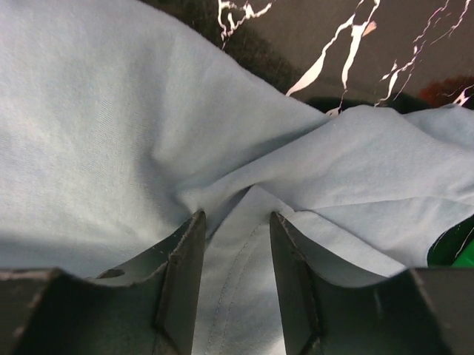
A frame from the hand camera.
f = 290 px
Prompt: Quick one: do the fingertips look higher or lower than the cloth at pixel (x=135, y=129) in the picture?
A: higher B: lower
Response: B: lower

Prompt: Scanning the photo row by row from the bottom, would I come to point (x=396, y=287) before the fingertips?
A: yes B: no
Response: A: yes

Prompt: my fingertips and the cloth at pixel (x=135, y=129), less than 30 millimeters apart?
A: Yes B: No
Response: B: No

